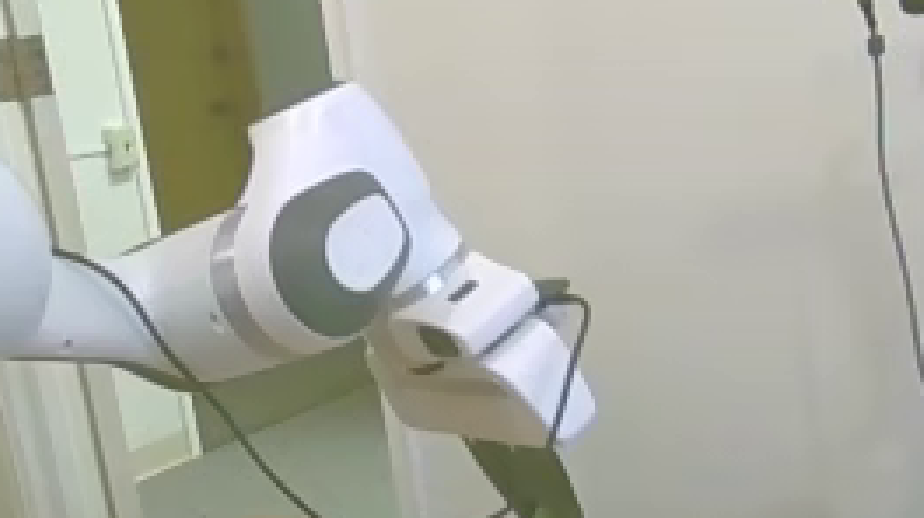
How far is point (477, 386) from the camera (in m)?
0.869
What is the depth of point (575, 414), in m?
0.833
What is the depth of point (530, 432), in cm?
84.6
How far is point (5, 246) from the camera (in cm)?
58.8
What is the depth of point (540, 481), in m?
0.910
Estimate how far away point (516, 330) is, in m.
0.828
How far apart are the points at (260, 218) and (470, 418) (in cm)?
22.0
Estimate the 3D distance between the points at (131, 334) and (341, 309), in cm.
13.1
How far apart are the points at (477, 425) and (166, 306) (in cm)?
22.3
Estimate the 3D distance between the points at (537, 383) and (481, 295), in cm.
6.2
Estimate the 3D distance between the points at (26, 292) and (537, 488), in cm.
41.2
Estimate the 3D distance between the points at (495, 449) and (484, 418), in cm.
5.7
